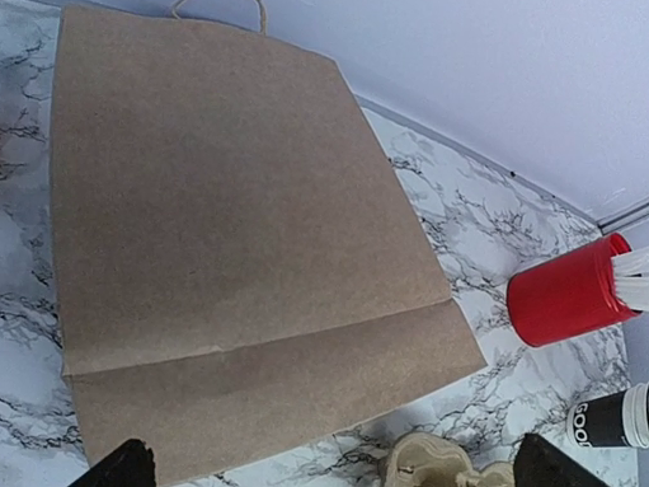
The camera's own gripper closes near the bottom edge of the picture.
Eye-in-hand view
**Which side of the fingers is the red cup seen at (559,299) on, and how far over?
1. right: 0.268 meters
2. left: 0.268 meters**
1. right: 0.268 meters

**left or right to line up w/ the brown paper bag seen at (254,298)?
1. right
2. left**
2. left

**How far ahead, along the approach direction, is the red cup seen at (559,299) from the gripper fingers?
1. 1.562 meters
2. 0.922 meters
3. 0.321 meters
4. 0.544 meters**
3. 0.321 meters

**Would a 0.2 meters advance of the TCP along its approach vector fall short of the brown paper bag seen at (254,298)?
1. Yes
2. No**
2. No

